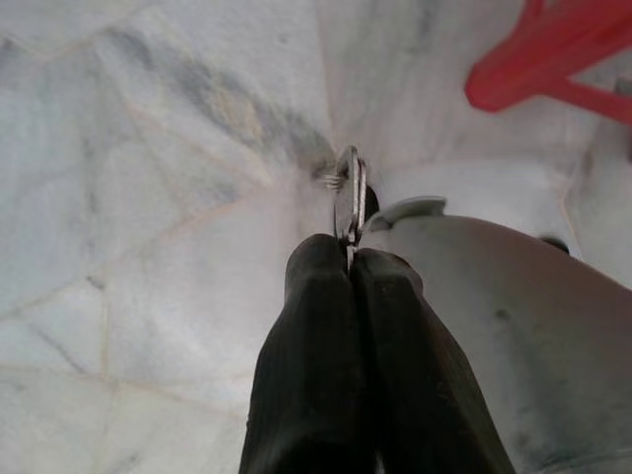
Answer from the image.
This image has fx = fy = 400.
Distance, point x=466, y=189 to point x=275, y=68, in centimeters? Format: JSON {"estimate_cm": 34.8}
Camera-to-point x=109, y=123 range, in centimeters? Format: JSON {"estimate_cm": 61.6}
For this image, determine the depth of point x=466, y=189. In centimeters, please. Format: JSON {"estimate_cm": 62.2}
What's the distance to point x=494, y=126 from the camera position, in centimeters? Format: JSON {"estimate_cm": 61.3}
So is point x=275, y=68 further from the camera than 150 centimetres, would you say? Format: JSON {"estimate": false}
